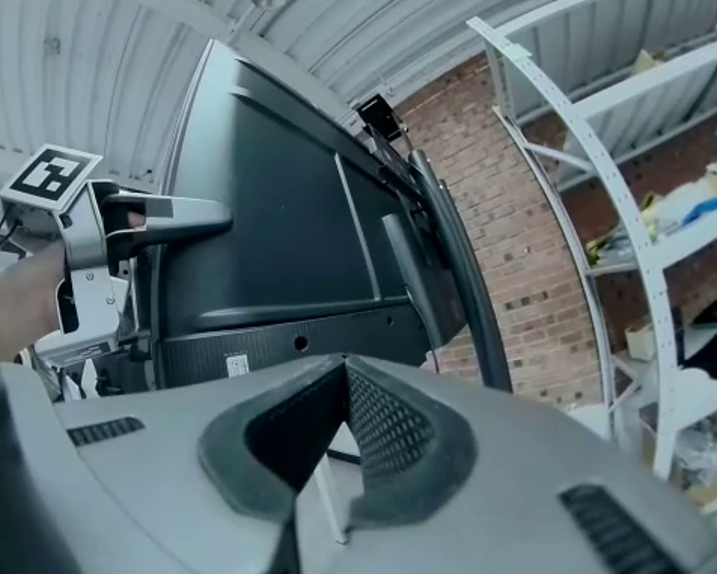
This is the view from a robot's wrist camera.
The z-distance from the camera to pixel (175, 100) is 108.5 cm.
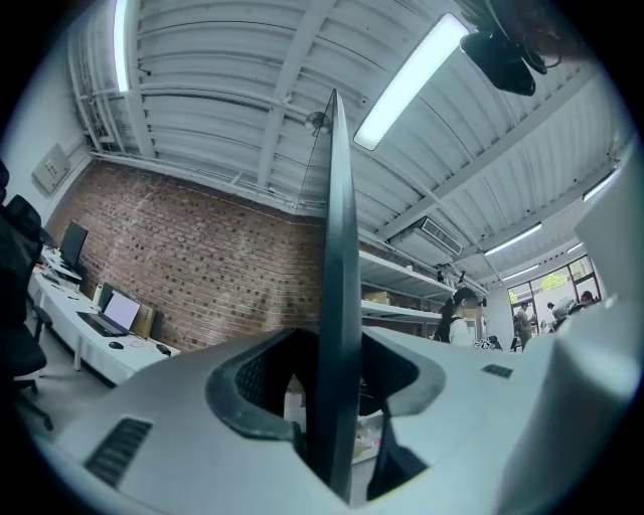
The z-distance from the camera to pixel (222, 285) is 130.7 cm.
